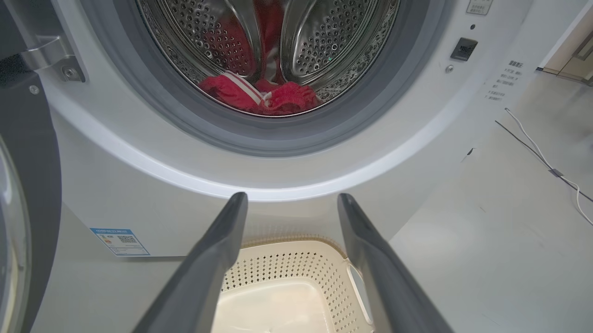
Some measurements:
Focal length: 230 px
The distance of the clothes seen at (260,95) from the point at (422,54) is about 208 mm.
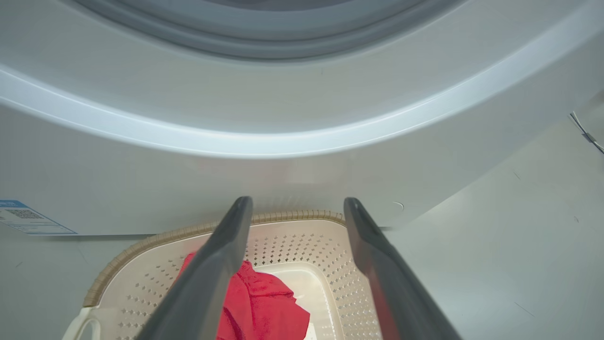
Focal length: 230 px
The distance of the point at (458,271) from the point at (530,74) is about 355 mm.
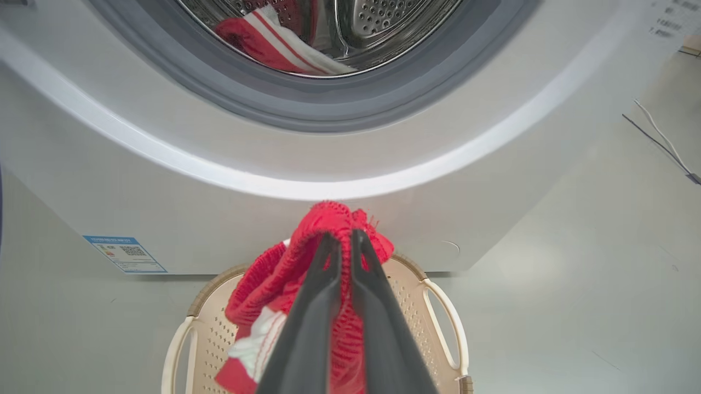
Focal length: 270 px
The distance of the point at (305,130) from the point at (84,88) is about 168 mm.
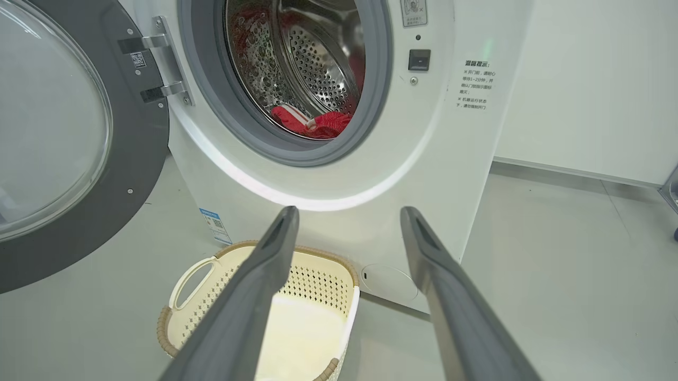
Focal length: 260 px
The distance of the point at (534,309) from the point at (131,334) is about 780 mm.
